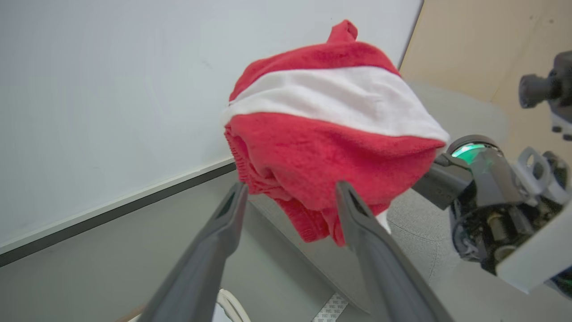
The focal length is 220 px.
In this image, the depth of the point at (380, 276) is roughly 6 centimeters.
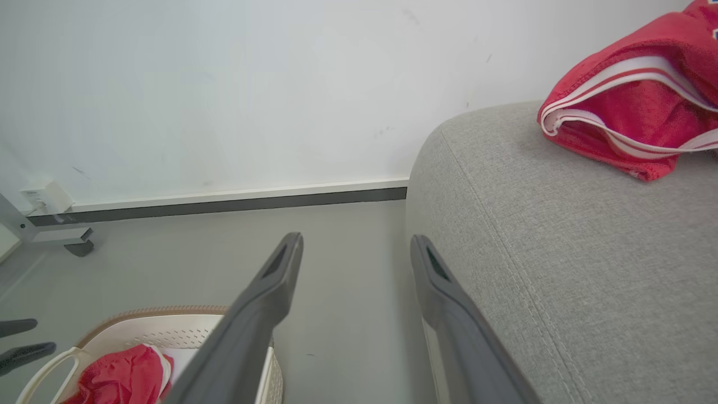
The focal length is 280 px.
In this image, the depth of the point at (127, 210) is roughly 81 centimeters.
